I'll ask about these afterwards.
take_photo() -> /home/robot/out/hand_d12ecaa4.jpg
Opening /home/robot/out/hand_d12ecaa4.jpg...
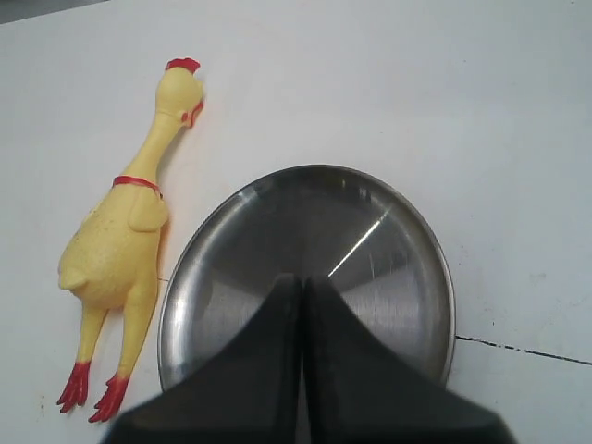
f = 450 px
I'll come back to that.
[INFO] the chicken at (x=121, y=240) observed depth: 43.7 cm
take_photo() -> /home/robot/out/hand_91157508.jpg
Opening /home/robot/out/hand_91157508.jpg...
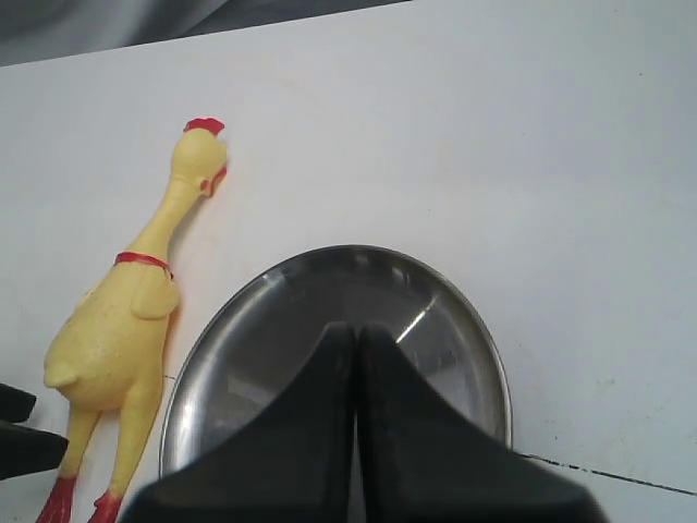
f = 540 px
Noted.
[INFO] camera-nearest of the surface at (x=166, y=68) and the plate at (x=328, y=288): The plate at (x=328, y=288)
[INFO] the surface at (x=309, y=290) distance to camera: 44.4 cm
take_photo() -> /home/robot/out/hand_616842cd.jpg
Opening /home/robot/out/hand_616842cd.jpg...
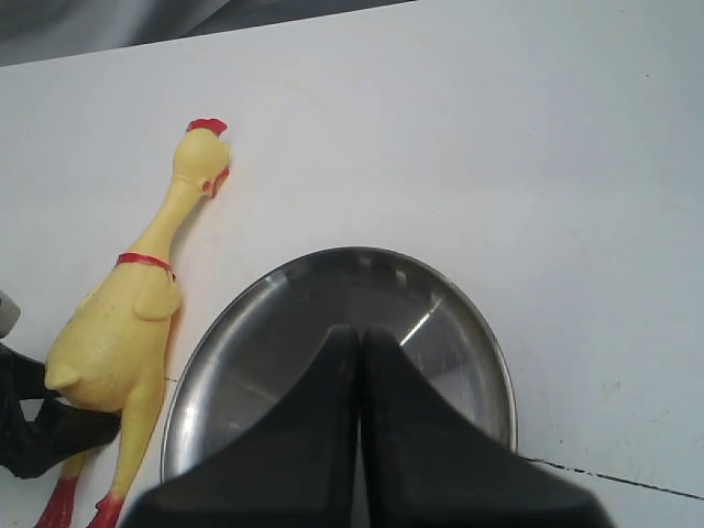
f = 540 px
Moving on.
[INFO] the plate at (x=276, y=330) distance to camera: 44.2 cm
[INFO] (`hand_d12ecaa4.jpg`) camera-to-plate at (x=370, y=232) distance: 38.7 cm
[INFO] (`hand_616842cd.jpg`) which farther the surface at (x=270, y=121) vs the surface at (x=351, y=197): The surface at (x=270, y=121)
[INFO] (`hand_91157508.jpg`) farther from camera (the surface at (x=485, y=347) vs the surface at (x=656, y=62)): The surface at (x=656, y=62)
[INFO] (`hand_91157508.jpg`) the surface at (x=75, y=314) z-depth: 45.2 cm
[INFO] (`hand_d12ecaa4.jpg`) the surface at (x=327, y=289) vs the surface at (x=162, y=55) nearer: The surface at (x=327, y=289)
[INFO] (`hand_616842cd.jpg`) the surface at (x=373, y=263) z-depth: 42.6 cm
